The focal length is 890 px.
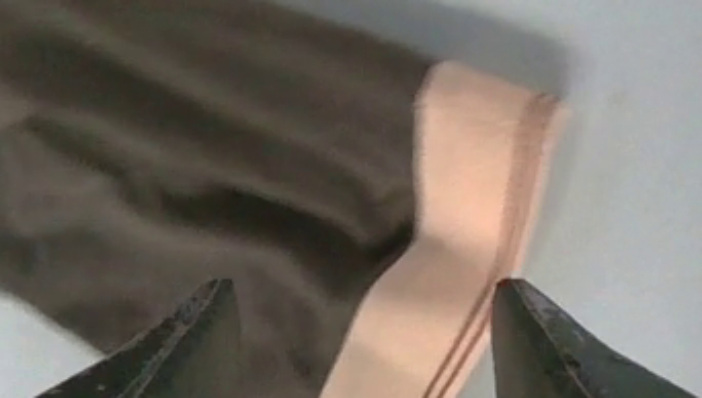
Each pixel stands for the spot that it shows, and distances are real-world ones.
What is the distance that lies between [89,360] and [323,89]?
0.176m

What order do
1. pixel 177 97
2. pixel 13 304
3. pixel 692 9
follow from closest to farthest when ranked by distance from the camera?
pixel 692 9 → pixel 177 97 → pixel 13 304

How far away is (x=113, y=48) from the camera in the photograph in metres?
0.267

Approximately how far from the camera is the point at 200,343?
0.366ft

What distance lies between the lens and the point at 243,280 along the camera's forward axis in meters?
0.273

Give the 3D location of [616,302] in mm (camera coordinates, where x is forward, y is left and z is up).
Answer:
(232, -70, -27)

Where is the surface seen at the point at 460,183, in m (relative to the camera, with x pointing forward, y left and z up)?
(0.230, -0.029, 0.004)

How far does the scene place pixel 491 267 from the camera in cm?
23.1

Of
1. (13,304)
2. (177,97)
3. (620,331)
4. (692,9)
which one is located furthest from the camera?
(13,304)

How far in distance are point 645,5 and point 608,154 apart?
1.50 inches

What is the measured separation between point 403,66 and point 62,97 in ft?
0.373

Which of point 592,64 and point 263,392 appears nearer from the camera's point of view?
point 592,64

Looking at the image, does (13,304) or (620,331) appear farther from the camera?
(13,304)

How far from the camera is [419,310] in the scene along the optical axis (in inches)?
9.44

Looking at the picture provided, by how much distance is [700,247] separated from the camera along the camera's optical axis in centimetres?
21.6

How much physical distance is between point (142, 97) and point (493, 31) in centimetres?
10.8

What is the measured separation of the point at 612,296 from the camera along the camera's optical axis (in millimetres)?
232

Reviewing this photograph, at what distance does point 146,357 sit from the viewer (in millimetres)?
105

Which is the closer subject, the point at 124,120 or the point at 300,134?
the point at 300,134

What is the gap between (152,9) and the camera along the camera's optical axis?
10.22 inches

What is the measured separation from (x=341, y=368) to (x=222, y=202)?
63 millimetres

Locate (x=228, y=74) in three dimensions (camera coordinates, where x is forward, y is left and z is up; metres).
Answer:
(0.253, 0.035, 0.035)

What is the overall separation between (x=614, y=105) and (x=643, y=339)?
6.3cm
